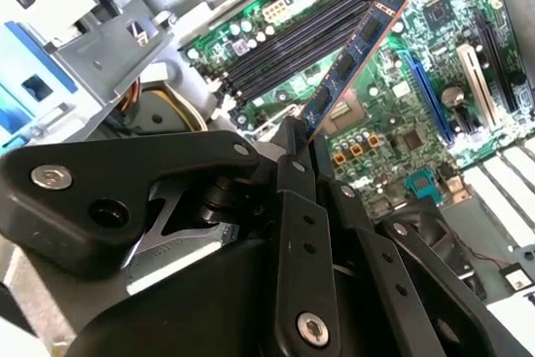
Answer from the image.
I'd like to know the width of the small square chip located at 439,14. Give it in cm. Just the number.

2.2

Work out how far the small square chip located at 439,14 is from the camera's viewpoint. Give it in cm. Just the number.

31.4

